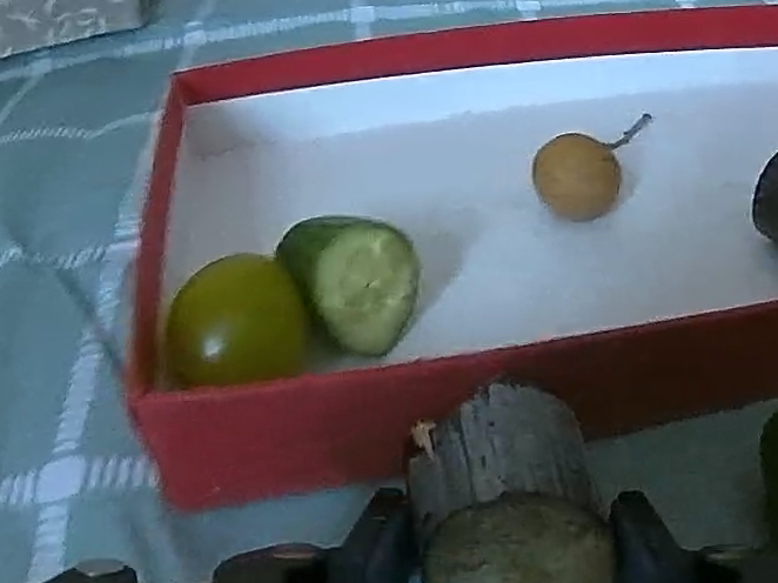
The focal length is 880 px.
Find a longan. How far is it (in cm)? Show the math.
Location: (578, 176)
Edges: (587, 132), (605, 213)
Size in pixels = √((605 - 587)² + (213 - 132)²) = 83 px
Real size ≈ 2.5 cm
Distance = focal length × real size / size in pixels = 880 × 2.5 / 83 = 26.5 cm
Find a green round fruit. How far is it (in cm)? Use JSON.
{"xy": [234, 323], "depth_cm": 18.0}
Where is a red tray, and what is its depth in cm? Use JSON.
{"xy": [637, 364], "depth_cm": 18.2}
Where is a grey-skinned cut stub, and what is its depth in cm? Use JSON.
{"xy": [514, 529], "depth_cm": 13.1}
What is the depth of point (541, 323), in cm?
22.9
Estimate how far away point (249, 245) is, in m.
0.261
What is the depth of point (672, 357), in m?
0.183
